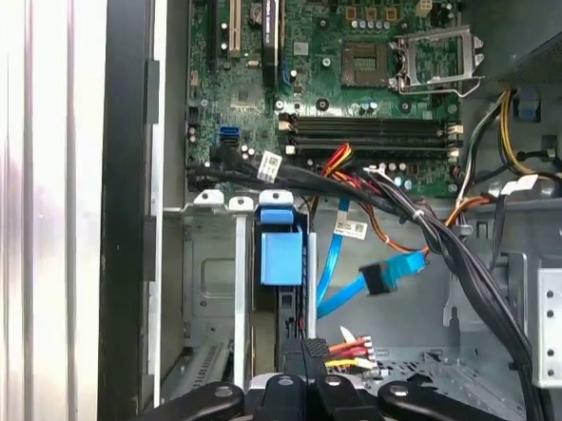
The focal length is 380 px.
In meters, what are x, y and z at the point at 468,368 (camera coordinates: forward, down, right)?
(0.323, 0.136, 0.161)

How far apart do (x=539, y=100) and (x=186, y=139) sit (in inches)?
13.00

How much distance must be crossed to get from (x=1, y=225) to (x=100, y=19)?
0.705 feet

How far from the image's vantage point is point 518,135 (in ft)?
1.161

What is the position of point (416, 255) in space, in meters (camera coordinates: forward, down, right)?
(0.190, 0.022, 0.068)

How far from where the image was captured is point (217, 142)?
0.334m

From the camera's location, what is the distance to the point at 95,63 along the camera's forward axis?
1.157 feet

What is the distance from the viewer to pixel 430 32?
330 millimetres

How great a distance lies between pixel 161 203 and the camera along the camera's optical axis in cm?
18.3

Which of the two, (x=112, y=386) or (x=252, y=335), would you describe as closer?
(x=112, y=386)

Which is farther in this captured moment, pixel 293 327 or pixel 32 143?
pixel 32 143

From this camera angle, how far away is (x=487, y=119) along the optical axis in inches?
13.21

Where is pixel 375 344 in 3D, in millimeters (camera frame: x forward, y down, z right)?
(349, 124, 87)

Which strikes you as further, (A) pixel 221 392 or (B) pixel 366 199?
(B) pixel 366 199

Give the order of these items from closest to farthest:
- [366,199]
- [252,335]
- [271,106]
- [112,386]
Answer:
[112,386] → [252,335] → [366,199] → [271,106]

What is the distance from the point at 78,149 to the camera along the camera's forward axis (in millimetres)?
350

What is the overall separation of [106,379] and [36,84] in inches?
12.00

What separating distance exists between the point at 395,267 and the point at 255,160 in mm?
190

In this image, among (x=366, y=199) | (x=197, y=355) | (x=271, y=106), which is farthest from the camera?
(x=271, y=106)

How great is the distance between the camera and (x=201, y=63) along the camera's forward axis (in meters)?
0.337

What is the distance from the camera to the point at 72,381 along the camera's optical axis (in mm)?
344

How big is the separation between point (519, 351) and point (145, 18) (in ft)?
0.894

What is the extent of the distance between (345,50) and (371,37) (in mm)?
27
